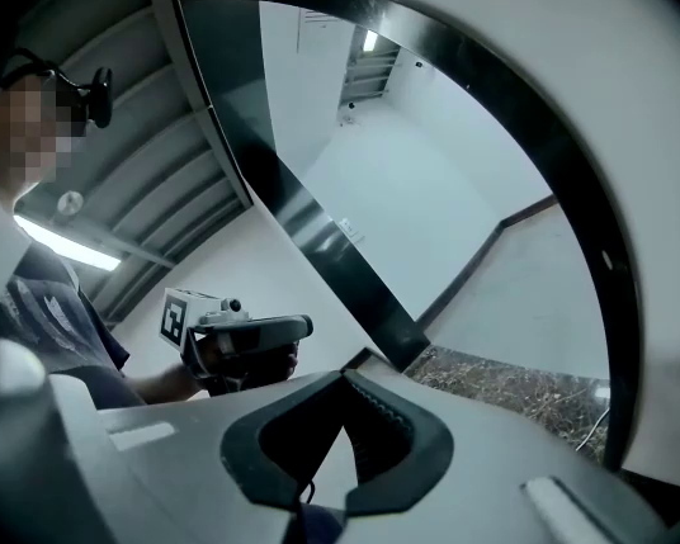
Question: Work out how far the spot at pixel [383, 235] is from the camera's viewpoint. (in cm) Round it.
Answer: Approx. 231cm

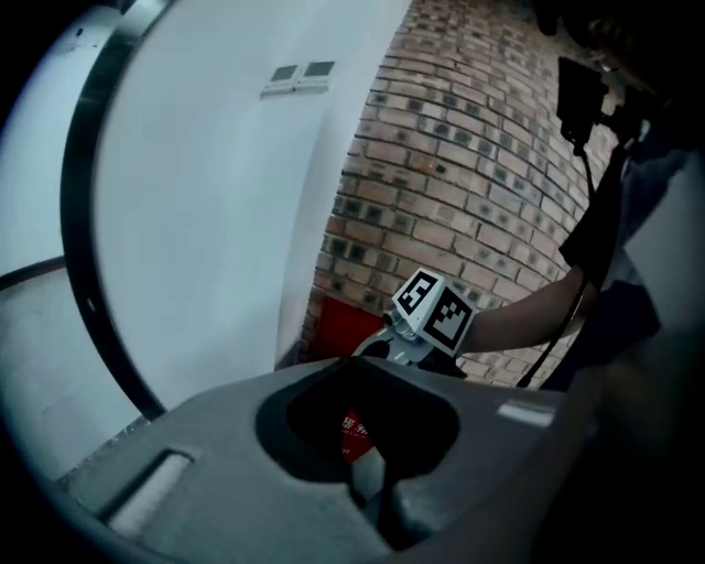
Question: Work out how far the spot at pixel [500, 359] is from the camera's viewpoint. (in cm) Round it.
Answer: Approx. 46cm

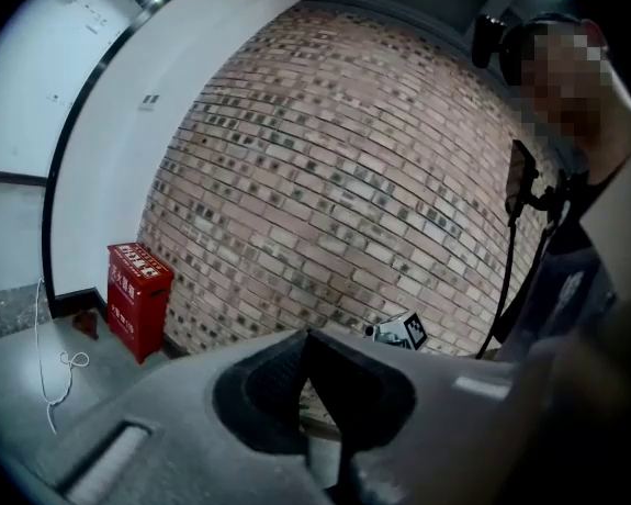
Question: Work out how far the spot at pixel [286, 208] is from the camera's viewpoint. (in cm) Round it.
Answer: Approx. 63cm

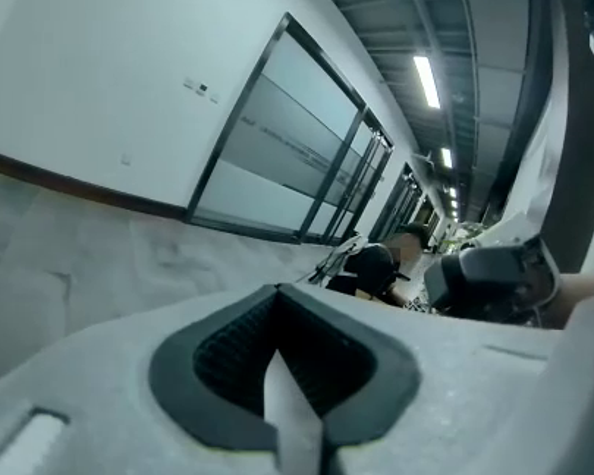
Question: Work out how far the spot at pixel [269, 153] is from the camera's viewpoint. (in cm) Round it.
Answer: Approx. 261cm

